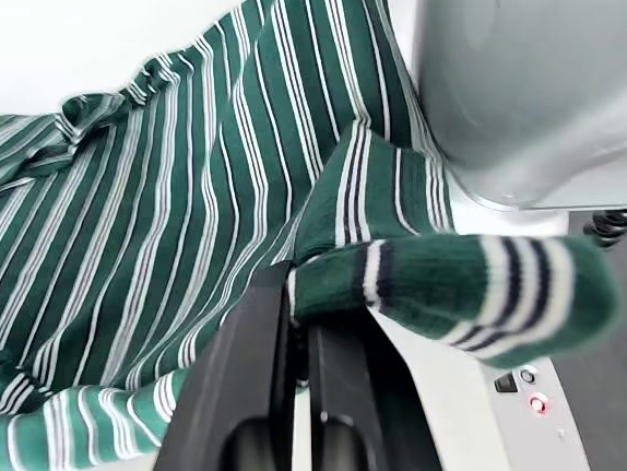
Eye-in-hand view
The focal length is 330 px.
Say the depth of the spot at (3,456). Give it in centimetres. 12.6 cm
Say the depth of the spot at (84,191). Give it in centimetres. 24.6 cm
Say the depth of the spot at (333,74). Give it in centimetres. 18.4 cm
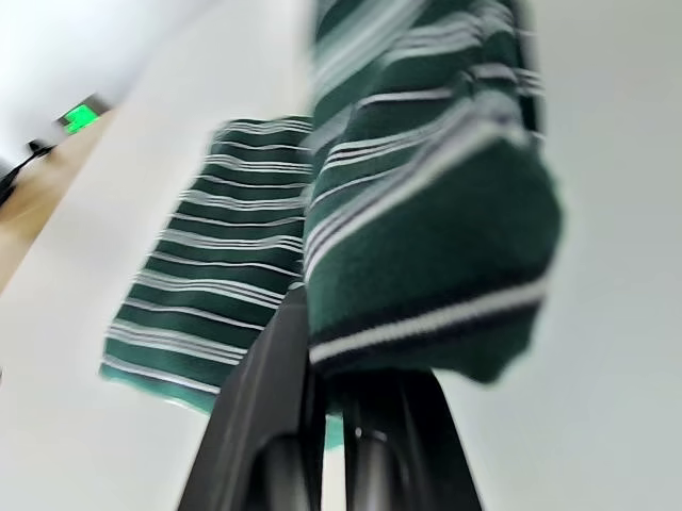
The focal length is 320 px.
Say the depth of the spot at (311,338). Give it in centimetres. 6.1 cm
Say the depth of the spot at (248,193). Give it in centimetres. 25.4 cm
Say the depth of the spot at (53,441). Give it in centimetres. 21.3 cm
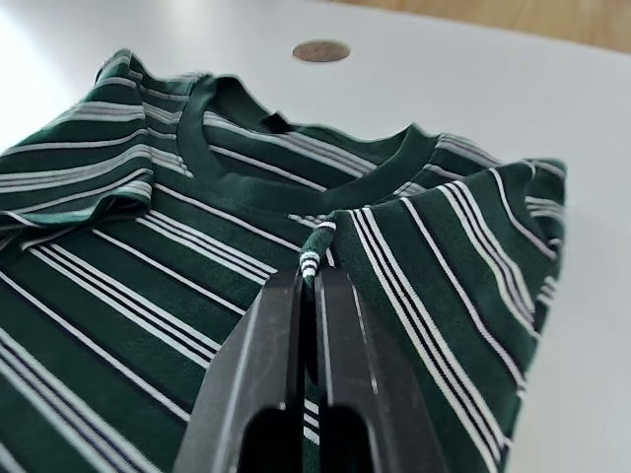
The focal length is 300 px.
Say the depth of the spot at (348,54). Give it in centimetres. 27.9 cm
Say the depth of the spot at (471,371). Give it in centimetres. 9.9 cm
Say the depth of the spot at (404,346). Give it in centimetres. 10.3 cm
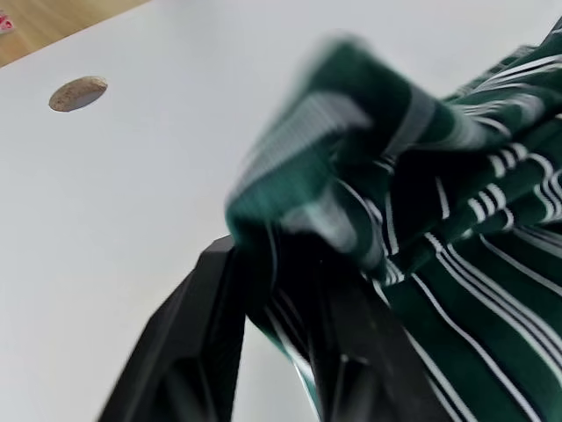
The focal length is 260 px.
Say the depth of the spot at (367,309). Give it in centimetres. 6.0 cm
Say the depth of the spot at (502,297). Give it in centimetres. 11.6 cm
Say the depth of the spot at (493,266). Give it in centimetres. 11.9 cm
